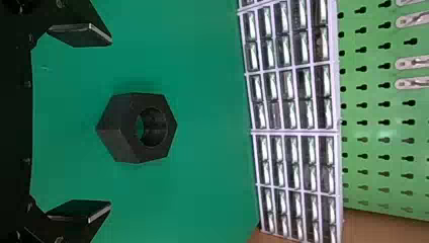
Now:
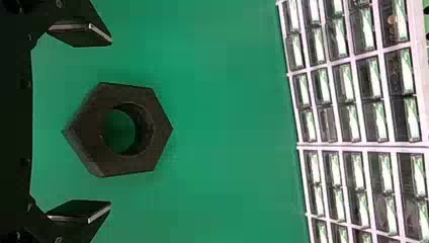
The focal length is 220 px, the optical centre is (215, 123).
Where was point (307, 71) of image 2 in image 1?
[260, 73]
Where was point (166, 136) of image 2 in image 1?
[173, 130]
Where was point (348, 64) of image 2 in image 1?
[290, 71]
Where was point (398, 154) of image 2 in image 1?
[319, 137]
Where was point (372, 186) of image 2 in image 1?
[303, 160]
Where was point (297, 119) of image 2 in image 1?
[252, 111]
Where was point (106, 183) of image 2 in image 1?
[126, 168]
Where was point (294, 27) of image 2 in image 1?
[252, 37]
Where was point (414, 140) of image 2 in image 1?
[328, 127]
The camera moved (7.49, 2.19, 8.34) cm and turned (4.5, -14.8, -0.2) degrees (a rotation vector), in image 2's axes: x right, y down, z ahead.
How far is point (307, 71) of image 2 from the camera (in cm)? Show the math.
Same point in image 1: (260, 73)
Lens distortion: small
Corrected for the turn = (260, 73) rotated by (-4.5, 14.8, 0.2) degrees = (323, 88)
Disparity in y = 88 - 71 = 17 px
Pixels from centre = 88 - 123 = -35 px
Depth = (focal length * move down - pixels from centre * move ahead) / disparity = (220 * 2.19 - (-35) * 8.34) / 17 = (481.8 - (-291.9)) / 17 = 773.7 / 17 = 45.5 cm
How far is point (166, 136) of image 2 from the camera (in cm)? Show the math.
Same point in image 1: (173, 130)
Lens distortion: small
Corrected for the turn = (173, 130) rotated by (-4.5, 14.8, 0.2) degrees = (230, 147)
Disparity in x = 230 - 166 = 64 px
Pixels from centre = 230 - 215 = 15 px
Depth = (focal length * move right - pixels from centre * move ahead) / disparity = (220 * 7.49 - 15 * 8.34) / 64 = (1647.8 - 125.1) / 64 = 1522.7 / 64 = 23.8 cm
